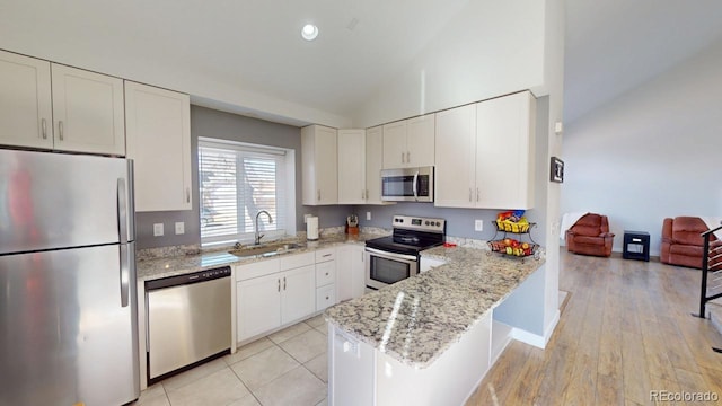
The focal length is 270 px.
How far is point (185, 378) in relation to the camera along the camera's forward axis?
2182mm

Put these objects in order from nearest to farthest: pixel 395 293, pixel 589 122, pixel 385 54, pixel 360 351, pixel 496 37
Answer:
pixel 360 351 < pixel 395 293 < pixel 496 37 < pixel 385 54 < pixel 589 122

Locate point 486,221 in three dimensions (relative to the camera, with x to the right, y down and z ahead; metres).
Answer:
(1.35, 0.20, 2.88)

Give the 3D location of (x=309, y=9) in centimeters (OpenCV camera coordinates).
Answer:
(-44, -166, 230)

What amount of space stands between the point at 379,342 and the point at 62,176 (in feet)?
6.70

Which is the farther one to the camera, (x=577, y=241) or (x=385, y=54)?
(x=577, y=241)

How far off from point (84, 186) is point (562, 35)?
4321 mm

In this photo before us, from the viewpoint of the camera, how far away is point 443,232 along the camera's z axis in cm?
320

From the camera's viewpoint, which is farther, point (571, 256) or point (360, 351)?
point (571, 256)

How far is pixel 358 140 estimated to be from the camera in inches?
145

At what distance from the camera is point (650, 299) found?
3.75 m

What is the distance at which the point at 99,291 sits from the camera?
1712 mm

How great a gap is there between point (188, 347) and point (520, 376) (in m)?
2.74

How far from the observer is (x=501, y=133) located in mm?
2439

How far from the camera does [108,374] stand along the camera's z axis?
1774 mm

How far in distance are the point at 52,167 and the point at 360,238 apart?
2.91 m

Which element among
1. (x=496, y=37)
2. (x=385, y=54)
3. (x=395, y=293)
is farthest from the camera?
(x=385, y=54)

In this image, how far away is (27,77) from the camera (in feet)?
5.73

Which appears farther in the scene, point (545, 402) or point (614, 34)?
point (614, 34)

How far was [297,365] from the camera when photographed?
2334 mm

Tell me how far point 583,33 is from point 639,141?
13.8ft

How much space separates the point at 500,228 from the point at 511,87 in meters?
1.29

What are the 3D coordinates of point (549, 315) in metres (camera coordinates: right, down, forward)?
(1.96, 1.16, 2.79)
